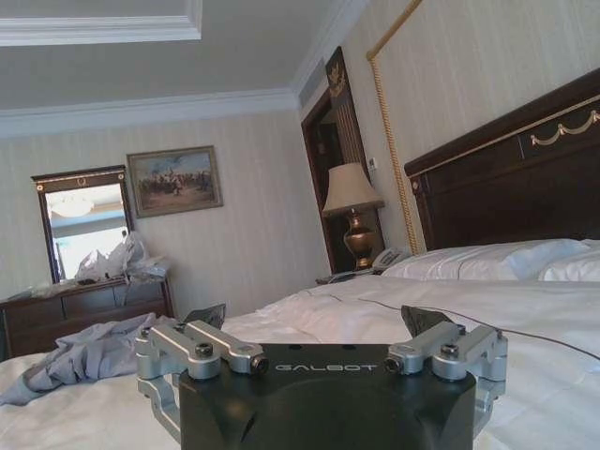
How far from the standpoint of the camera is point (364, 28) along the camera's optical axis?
96.14 inches

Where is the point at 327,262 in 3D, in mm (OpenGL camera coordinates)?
(339, -369, -3836)

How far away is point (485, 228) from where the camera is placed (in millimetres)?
1679

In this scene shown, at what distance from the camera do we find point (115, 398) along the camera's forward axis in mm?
720

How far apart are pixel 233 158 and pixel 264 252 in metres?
0.996

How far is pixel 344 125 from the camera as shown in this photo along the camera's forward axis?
9.515 ft

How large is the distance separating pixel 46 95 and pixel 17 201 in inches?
37.19

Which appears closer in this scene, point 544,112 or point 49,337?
point 544,112

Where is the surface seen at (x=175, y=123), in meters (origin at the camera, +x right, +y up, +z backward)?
(-1.170, 1.024, -3.587)

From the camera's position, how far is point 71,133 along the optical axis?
3324 mm

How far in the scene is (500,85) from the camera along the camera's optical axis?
4.993 ft

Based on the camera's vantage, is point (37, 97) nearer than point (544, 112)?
No

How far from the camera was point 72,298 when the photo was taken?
9.049 ft

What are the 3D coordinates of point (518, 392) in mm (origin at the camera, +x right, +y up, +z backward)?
(232, -171, -376)

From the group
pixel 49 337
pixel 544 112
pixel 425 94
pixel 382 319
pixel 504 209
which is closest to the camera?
pixel 382 319

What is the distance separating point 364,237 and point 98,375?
1840mm

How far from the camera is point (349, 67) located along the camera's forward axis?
2.729 meters

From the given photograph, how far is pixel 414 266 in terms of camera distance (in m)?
1.618

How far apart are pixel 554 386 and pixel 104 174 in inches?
142.09

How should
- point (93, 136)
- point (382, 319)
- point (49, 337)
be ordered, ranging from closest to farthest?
point (382, 319)
point (49, 337)
point (93, 136)

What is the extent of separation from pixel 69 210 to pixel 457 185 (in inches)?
123.03

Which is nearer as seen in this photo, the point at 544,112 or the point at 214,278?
the point at 544,112

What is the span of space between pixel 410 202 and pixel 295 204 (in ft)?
5.553
